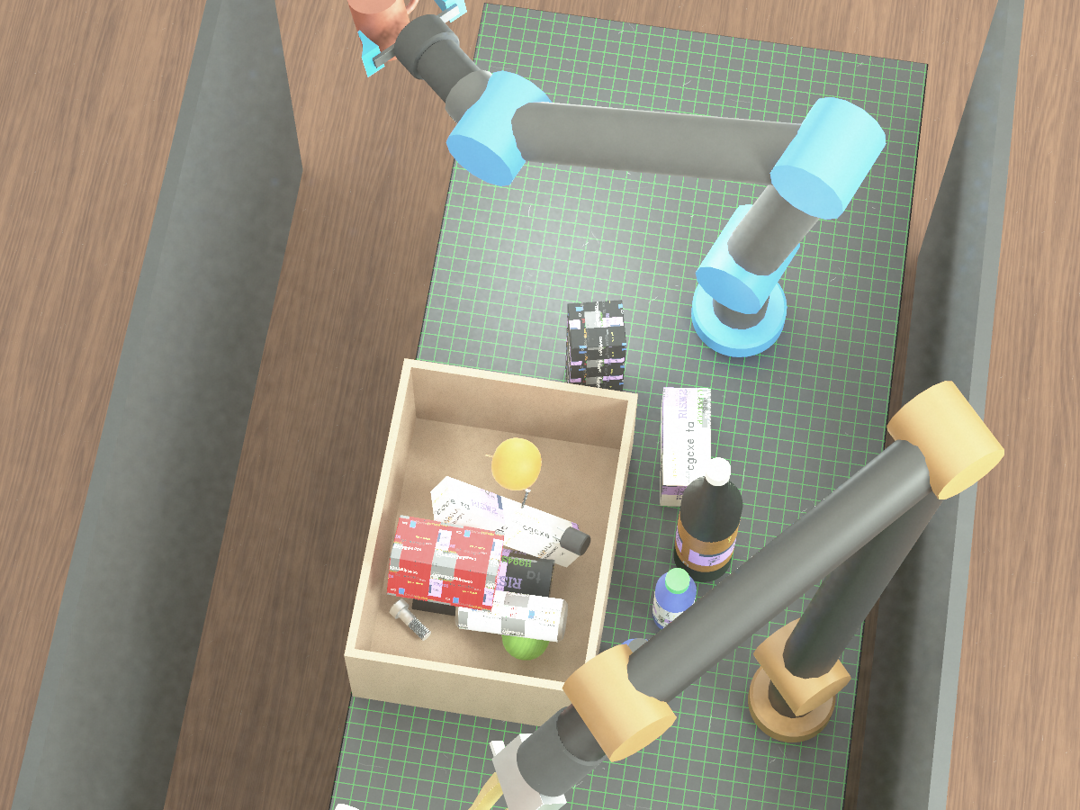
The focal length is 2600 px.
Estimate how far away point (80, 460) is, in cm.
409.3
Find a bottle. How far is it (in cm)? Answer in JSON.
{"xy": [708, 523], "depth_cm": 318.7}
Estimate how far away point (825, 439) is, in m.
3.448
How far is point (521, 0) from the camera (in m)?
4.428
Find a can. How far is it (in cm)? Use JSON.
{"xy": [518, 616], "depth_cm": 320.0}
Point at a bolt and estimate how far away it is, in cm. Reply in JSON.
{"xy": [409, 618], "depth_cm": 332.3}
